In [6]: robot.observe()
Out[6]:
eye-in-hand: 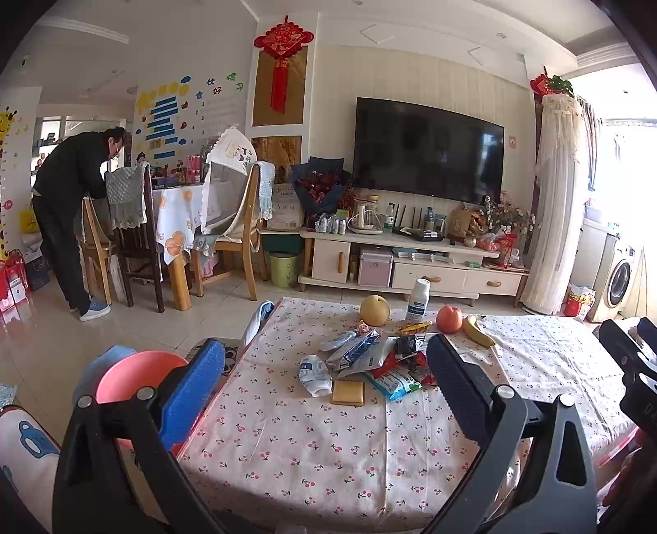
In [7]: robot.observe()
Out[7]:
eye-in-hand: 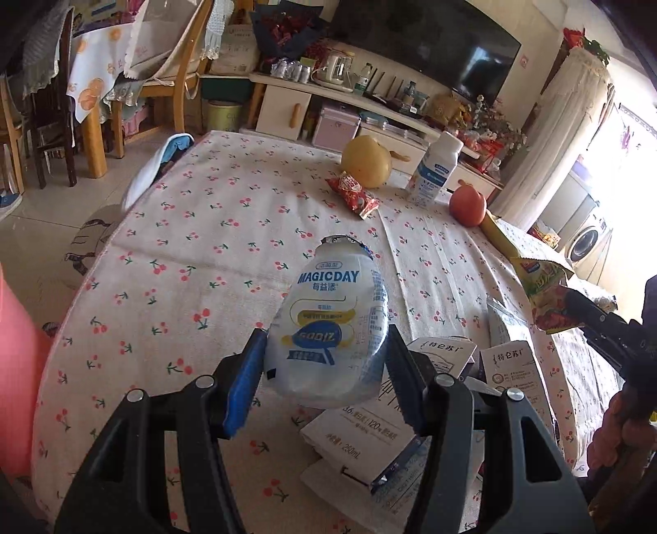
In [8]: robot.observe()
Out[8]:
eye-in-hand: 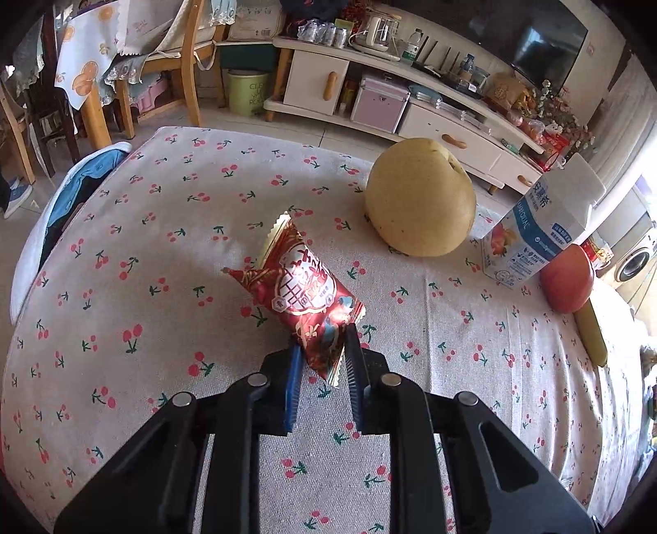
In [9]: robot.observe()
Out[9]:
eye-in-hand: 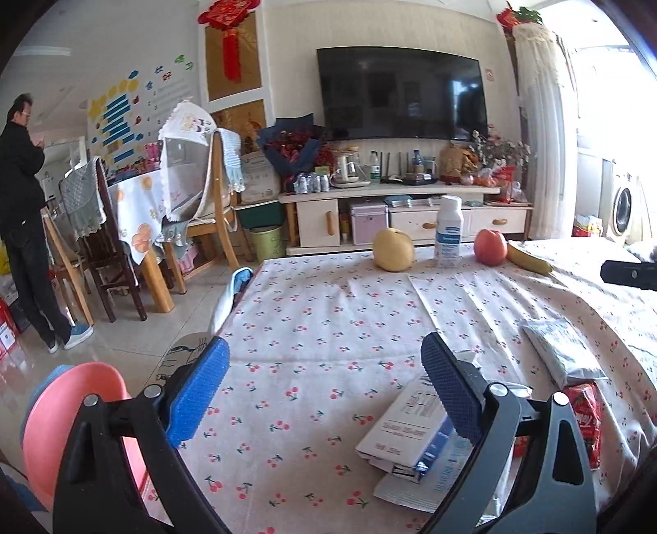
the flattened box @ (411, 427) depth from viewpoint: 14.8 cm
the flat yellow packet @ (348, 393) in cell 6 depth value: 41.9 cm
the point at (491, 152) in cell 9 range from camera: 141.3 cm
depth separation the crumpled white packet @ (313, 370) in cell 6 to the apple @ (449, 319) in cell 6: 14.7 cm
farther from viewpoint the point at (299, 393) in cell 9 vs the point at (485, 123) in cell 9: the point at (485, 123) in cell 9
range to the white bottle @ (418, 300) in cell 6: 61.1 cm
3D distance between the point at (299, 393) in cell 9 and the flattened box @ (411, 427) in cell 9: 12.7 cm
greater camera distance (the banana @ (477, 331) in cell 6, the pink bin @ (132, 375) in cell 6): the banana
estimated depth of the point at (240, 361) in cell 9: 28.5 cm
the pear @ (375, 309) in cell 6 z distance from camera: 63.1 cm
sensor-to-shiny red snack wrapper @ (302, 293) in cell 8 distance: 10.8 cm
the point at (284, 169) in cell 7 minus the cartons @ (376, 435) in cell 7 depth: 23.8 cm
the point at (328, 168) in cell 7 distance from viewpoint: 37.9 cm
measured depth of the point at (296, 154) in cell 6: 176.9 cm
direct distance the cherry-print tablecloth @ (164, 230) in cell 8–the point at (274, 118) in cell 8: 121.7 cm
